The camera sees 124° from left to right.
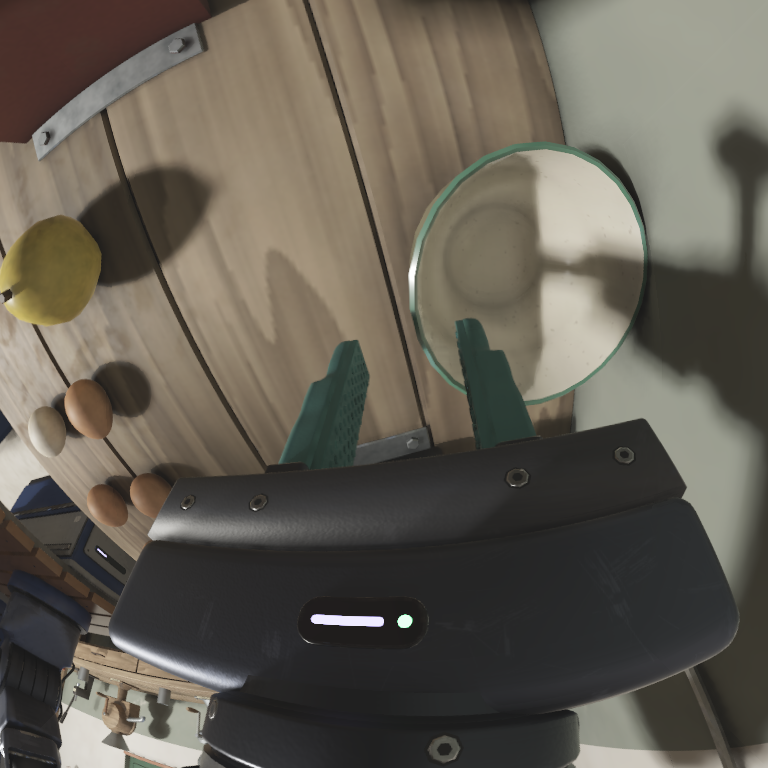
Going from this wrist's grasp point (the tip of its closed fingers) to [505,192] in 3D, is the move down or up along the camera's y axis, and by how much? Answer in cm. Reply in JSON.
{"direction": "up", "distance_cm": 10.6}

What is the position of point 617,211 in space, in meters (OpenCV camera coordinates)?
(0.134, -0.099, 0.155)

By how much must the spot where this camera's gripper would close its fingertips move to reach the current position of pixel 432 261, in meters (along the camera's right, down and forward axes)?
(0.019, -0.061, 0.057)

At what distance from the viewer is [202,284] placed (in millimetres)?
213

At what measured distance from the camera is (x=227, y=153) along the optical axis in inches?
6.73

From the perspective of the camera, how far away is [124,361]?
232 mm

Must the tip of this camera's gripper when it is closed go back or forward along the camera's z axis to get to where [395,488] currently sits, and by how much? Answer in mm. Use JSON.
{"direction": "back", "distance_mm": 89}

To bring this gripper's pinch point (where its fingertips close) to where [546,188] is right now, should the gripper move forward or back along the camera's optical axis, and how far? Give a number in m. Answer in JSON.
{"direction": "forward", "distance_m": 0.029}

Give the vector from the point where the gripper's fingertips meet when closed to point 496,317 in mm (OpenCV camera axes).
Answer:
(69, -33, 91)

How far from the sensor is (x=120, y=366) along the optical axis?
0.766 feet

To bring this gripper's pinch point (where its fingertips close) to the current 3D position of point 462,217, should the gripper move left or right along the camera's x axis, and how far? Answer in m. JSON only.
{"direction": "right", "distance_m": 0.039}

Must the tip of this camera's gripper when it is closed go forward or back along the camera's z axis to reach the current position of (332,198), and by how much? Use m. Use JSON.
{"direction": "forward", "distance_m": 0.045}

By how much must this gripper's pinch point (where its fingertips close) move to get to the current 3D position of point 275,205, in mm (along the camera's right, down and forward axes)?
(-79, -96, 43)

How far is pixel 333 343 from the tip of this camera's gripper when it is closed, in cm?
11.0

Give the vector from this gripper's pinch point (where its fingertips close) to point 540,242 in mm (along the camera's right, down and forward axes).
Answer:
(100, -86, 70)

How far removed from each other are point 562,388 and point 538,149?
14.1cm

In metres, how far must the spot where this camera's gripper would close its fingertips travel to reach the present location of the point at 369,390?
0.13

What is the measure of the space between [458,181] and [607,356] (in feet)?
0.47

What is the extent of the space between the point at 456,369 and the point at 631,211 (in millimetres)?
139

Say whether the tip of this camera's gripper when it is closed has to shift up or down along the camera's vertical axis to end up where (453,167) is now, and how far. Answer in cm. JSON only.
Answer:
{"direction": "up", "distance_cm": 12.3}
